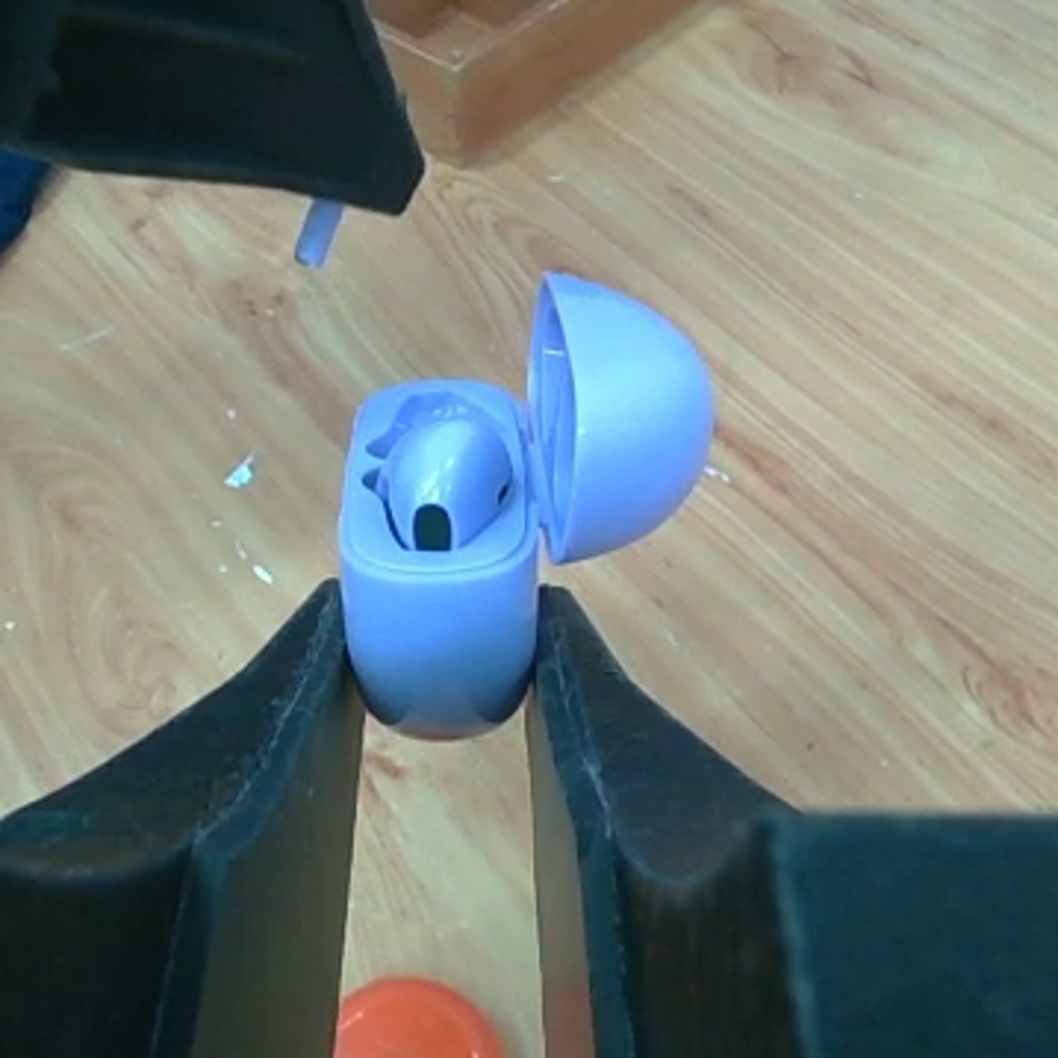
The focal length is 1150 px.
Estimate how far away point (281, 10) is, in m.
0.18
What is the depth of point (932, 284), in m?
0.44
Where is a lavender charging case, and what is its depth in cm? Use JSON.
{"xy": [596, 464], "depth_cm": 10.8}
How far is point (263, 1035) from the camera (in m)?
0.08
